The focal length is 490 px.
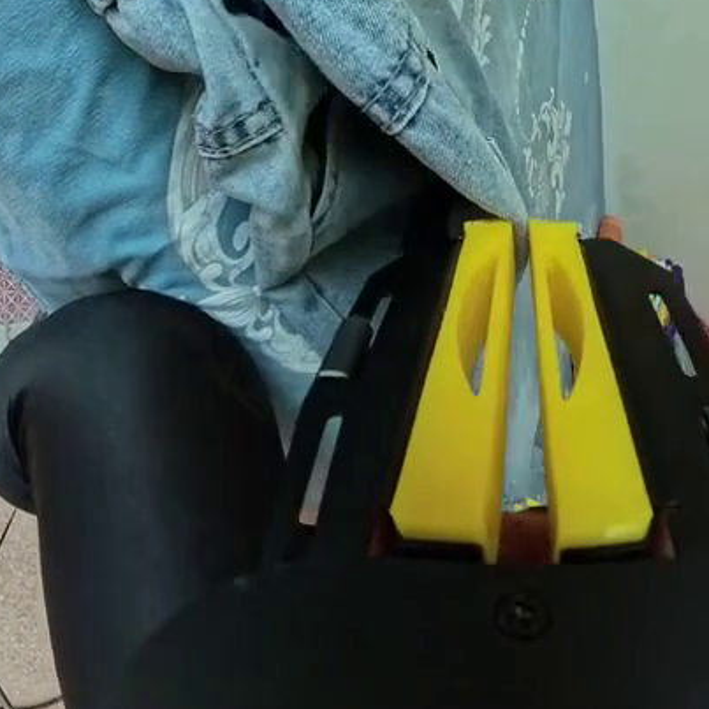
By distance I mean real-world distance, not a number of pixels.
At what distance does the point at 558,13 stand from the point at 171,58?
0.745 m

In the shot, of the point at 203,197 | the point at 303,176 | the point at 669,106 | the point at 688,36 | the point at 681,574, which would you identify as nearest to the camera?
the point at 681,574

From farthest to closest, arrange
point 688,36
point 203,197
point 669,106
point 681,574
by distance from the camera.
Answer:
1. point 669,106
2. point 688,36
3. point 203,197
4. point 681,574

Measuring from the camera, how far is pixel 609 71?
0.904 metres

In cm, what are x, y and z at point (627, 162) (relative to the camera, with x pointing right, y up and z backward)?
(70.5, 49.9, -109.2)

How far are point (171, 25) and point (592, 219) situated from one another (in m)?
1.129

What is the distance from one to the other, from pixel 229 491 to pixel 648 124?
122.3 centimetres

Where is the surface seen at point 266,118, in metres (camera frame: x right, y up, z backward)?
(-0.034, 0.077, -0.157)

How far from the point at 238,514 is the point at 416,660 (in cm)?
18.7

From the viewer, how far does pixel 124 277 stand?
0.255 m

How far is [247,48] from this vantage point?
0.473ft

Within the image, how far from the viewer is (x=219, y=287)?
0.854 ft

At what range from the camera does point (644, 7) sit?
2.396 ft

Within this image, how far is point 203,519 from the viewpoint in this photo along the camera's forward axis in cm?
21.5

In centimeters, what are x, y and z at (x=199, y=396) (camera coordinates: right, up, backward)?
(-7.4, -2.1, -23.8)

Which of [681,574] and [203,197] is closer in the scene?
[681,574]

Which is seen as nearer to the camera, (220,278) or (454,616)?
(454,616)

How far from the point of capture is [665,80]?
84.2cm

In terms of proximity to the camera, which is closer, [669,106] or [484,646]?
[484,646]

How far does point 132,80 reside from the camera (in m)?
0.181

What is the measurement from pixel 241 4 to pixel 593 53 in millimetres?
1015

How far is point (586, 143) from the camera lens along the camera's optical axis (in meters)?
0.895

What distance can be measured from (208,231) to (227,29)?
0.110 meters
